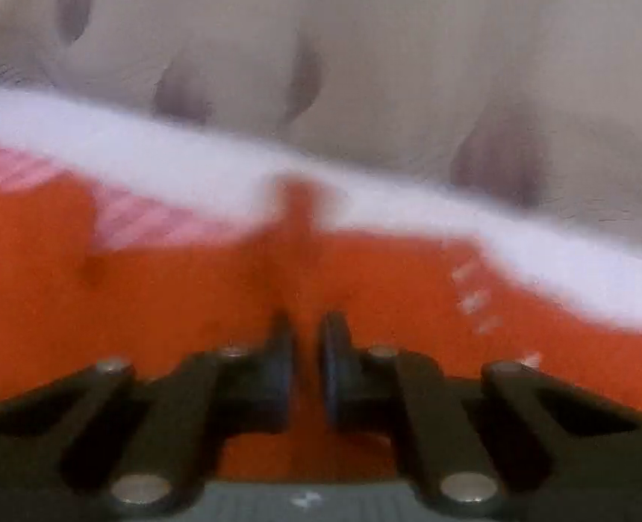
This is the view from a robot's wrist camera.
1. What's the distance from my viewpoint to the spot at (351, 514) in inches? Leave out the unit.
2.2
2. Distance of the spot at (598, 310) from camera < 4.1 inches?
No.
3. What distance is the spot at (545, 192) from the camera at in inches? Leave out the unit.
13.5
4. In terms of depth, which comes first from the camera: the spot at (481, 89) or the spot at (449, 426)?
spot at (449, 426)
